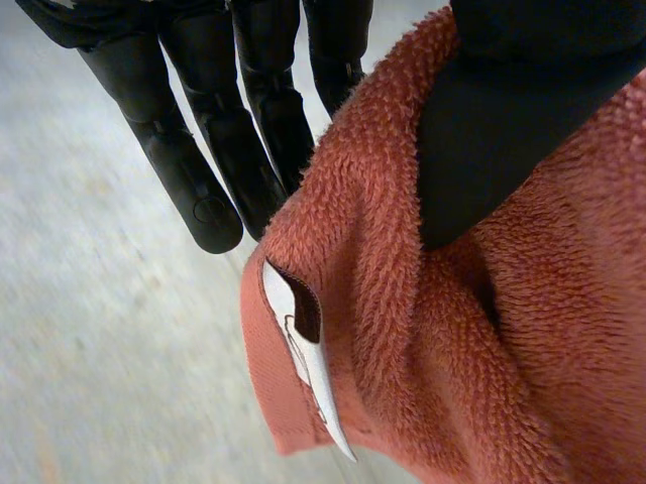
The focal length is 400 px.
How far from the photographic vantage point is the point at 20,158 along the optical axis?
76.2 cm

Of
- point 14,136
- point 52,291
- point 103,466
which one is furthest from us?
point 14,136

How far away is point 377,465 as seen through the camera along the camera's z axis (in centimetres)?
57.6

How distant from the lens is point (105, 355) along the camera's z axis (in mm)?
598

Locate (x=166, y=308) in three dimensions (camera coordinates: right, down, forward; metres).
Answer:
(-0.260, 0.103, 0.651)

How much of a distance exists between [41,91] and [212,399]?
776 millimetres

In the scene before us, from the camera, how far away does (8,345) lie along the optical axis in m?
0.586

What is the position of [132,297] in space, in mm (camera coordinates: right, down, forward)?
(-316, 87, 651)

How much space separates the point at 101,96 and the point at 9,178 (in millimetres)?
271

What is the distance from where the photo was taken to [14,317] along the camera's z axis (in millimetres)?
608

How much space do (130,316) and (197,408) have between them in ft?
0.611

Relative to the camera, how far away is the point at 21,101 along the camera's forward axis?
83.7 centimetres

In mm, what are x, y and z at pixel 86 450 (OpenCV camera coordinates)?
(-323, 279, 533)

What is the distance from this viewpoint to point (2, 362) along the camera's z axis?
0.573 meters

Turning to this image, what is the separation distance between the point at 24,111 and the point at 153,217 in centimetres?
39.7

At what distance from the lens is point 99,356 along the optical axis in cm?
59.6

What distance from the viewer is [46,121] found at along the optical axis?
2.688 ft

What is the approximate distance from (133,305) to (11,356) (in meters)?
0.176

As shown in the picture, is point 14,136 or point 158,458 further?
point 14,136

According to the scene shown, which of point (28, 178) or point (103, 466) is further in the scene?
point (28, 178)

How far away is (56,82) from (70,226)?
407mm

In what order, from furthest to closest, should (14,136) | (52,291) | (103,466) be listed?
(14,136) → (52,291) → (103,466)

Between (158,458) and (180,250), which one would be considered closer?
(158,458)
